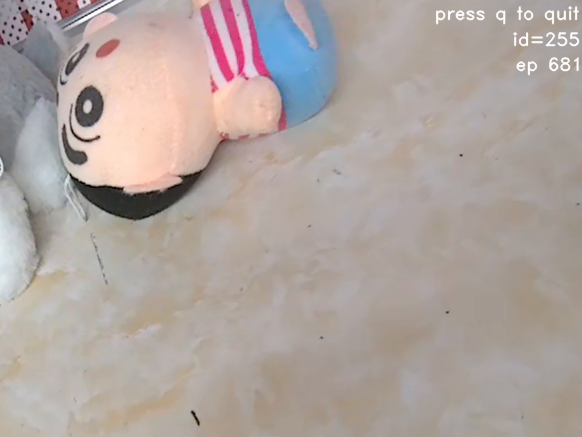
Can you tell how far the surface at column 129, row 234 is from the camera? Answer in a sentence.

It's about 39.5 cm away.

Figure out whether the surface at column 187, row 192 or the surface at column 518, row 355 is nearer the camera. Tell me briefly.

The surface at column 518, row 355, it seems.

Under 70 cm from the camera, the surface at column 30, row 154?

Yes

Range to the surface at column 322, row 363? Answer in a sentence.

Its depth is about 32.8 cm.

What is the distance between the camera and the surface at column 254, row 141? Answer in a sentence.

It's 41.9 cm away.

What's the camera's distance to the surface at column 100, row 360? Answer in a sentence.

The surface at column 100, row 360 sits about 34.7 cm away.

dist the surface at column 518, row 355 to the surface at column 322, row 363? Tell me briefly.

Somewhere around 8.8 cm.

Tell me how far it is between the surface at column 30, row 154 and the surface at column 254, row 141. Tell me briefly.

About 15.0 cm.

